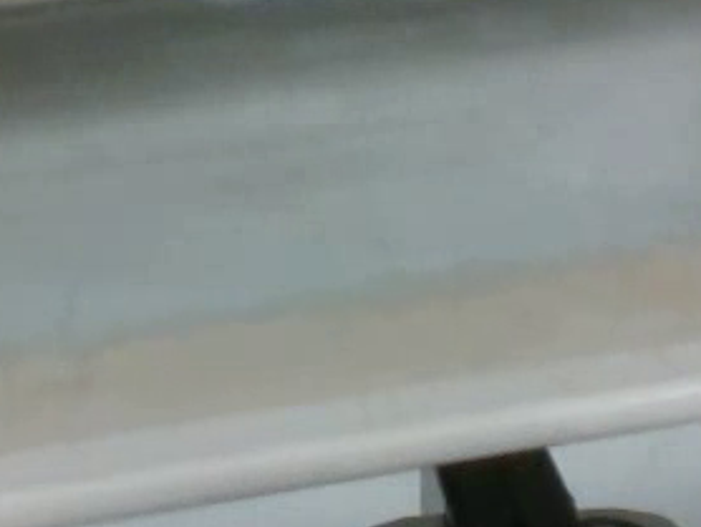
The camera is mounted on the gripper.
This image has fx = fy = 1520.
Prompt: Report the depth value at the surface at (649, 51).
Response: Around 40.6cm.

Prompt: In this picture, how far from the camera is the surface at (59, 39)?
Response: Estimated at 39.4cm.

Prompt: How far does the surface at (127, 182) sit from the surface at (86, 182)?
Response: Straight line: 1.0cm.

